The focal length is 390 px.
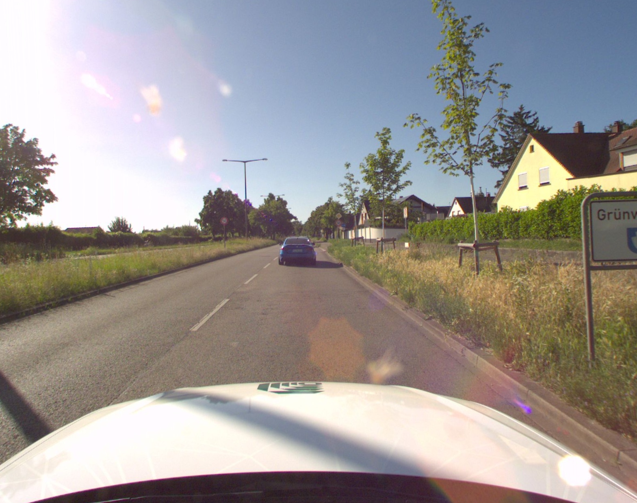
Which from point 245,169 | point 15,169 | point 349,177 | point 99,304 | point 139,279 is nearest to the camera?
point 99,304

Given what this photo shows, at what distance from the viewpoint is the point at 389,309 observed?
8241mm

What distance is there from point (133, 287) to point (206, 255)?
39.9 feet

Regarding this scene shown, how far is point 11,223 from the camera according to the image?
36.8 meters

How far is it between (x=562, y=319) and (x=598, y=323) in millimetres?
390

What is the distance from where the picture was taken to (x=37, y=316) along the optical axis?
7.36 m

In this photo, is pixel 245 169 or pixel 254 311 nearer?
pixel 254 311

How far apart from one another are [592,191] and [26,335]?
1957 centimetres

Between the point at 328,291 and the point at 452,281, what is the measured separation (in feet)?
12.2

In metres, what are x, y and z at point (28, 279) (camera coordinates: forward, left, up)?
(9.05, 7.08, -0.68)

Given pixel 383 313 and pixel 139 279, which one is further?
pixel 139 279

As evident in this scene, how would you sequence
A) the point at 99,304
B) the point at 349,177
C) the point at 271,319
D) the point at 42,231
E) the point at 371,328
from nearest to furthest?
the point at 371,328 → the point at 271,319 → the point at 99,304 → the point at 349,177 → the point at 42,231

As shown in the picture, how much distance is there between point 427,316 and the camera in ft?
22.7

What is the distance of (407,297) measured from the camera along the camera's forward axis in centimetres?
825

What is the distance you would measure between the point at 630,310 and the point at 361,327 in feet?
11.1

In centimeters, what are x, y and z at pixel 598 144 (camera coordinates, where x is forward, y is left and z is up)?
(2962, -1975, 758)

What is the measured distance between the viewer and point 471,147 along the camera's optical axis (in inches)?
334

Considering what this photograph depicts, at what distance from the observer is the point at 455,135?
8.56m

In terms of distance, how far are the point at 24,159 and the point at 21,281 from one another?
32933 mm

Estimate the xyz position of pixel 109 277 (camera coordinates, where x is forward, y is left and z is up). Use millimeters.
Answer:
(11714, 6479, -813)

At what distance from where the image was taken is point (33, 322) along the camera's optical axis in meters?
6.82

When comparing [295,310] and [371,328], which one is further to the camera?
[295,310]

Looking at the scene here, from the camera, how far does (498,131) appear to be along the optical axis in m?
8.87
